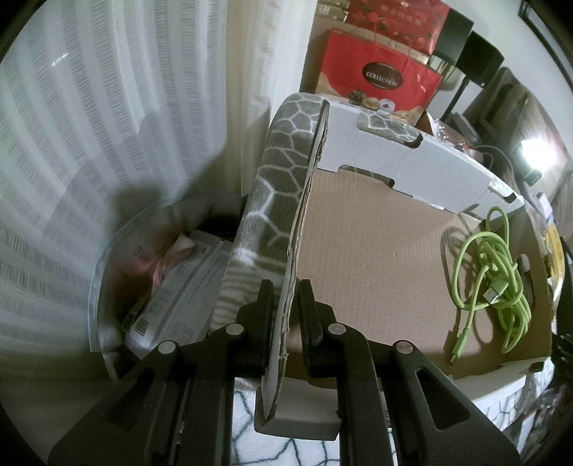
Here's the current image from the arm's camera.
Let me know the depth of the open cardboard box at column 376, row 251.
approximately 150 mm
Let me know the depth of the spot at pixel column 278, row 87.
approximately 268 mm
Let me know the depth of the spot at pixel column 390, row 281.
approximately 140 mm
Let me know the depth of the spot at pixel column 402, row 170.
approximately 158 mm
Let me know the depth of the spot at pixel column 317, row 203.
approximately 163 mm
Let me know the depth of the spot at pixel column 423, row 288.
approximately 141 mm
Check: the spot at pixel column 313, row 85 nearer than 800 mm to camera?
yes
